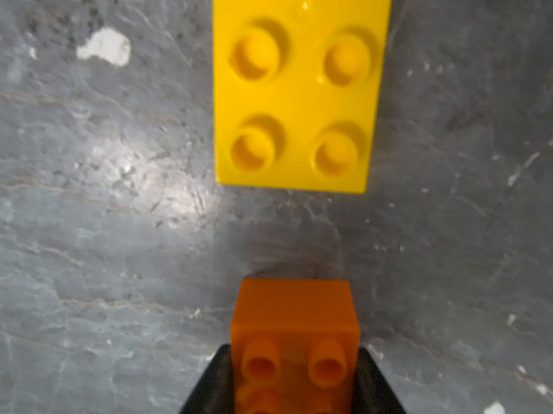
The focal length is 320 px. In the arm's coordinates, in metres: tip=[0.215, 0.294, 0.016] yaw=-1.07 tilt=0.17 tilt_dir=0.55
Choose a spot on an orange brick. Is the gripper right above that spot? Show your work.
Orange brick: pixel (296, 323)
Spot straight below the gripper: (300, 361)
Error right in the image ≈ -0.001 m
Error up in the image ≈ 0.020 m
Image right, in the arm's axes = (cos(yaw), sin(yaw)) = (cos(-1.07), sin(-1.07)) = (0.480, -0.877)
Image up, in the arm's axes = (-sin(yaw), cos(yaw)) = (0.877, 0.480)
Move = error right × image right + error up × image up = -0.001 × (0.480, -0.877) + 0.020 × (0.877, 0.480) = (0.017, 0.010) m
Goal = tip + move = (0.215, 0.294) + (0.017, 0.010) = (0.232, 0.304) m
Length of the move = √(0.017² + 0.010²) = 0.01972 m
Lined up (within 0.02 m)? 0.01972 < 0.02, so yes
